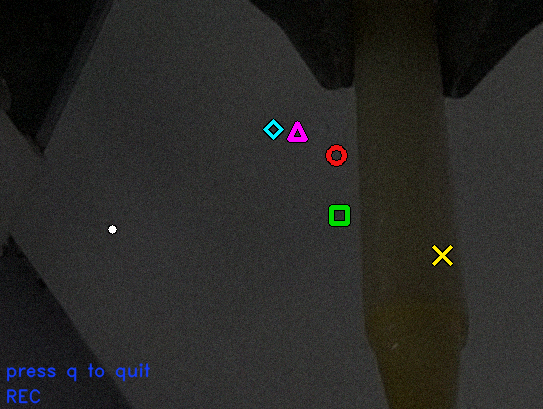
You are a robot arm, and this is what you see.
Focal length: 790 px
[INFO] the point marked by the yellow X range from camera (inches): 4
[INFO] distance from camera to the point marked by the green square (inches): 16
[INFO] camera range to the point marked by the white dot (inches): 22
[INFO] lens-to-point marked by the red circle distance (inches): 15
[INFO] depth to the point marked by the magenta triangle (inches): 15
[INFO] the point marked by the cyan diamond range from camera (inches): 16
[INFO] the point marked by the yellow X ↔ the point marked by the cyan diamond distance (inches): 12
